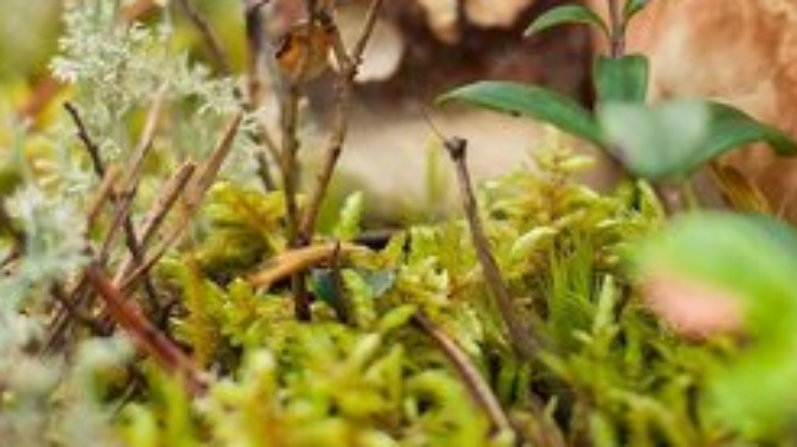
[request] What depth would a depth sensor at the camera report for the thin twig at (377, 4) (mm)? Answer in a sentence.
[reply] From the lens, the thin twig at (377, 4) is about 285 mm away.
[request] how far between the thin twig at (377, 4) and the dry brown twig at (490, 260)
Answer in mm. Answer in a sentence.
[reply] Between the thin twig at (377, 4) and the dry brown twig at (490, 260), the distance is 34 mm.
[request] In this picture, how far from the camera is the leafy plant at (617, 66) (mm)? Answer in a sentence.
[reply] From the lens, the leafy plant at (617, 66) is about 280 mm away.
[request] what is distance of the dry brown twig at (490, 260) to the camera
Answer in mm. Answer in a sentence.
[reply] The distance from the camera to the dry brown twig at (490, 260) is 274 mm.
